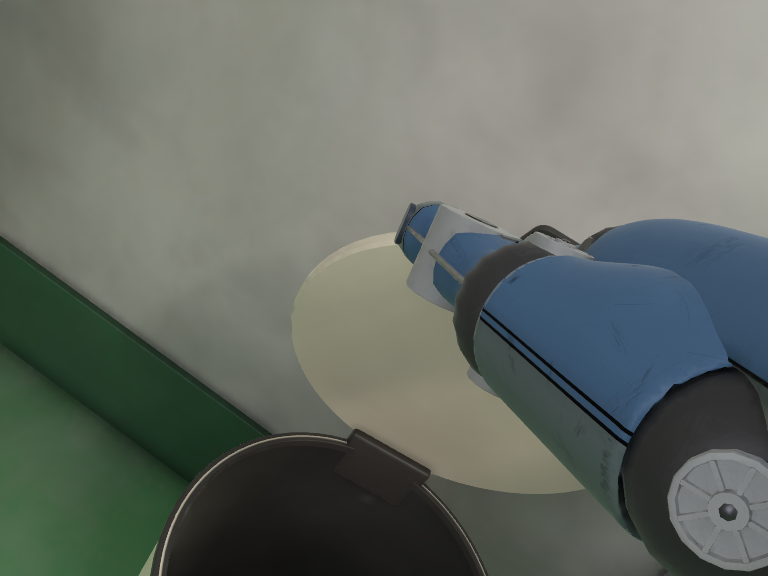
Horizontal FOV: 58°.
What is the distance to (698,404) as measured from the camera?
4.27 inches

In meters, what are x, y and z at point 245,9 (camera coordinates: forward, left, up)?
(0.563, 0.112, 0.225)

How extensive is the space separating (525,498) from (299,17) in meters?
0.485

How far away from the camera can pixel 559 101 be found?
0.506m

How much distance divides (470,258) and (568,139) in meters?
0.348

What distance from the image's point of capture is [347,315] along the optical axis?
45.0 centimetres

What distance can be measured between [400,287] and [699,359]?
303 millimetres

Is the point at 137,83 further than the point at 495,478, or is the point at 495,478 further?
the point at 137,83

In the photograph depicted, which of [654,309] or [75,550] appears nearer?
[654,309]

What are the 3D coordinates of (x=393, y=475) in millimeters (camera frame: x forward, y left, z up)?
(552, -8, -149)

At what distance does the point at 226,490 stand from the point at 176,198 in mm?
291

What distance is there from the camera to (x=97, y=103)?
2.160 feet

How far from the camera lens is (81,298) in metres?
0.780

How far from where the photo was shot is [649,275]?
5.48 inches

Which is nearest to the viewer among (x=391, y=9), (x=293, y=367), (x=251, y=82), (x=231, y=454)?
(x=231, y=454)

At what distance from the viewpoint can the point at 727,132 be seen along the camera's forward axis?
0.475 metres

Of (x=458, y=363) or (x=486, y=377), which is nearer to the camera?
(x=486, y=377)

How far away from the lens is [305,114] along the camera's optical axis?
0.585 m

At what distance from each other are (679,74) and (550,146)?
99 millimetres

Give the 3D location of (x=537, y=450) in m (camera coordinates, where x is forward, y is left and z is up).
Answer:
(0.482, -0.106, -0.112)

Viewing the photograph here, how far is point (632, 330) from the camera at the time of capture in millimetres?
126

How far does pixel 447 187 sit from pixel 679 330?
1.495ft

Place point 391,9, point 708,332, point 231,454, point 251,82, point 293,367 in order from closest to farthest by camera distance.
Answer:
point 708,332, point 231,454, point 391,9, point 251,82, point 293,367
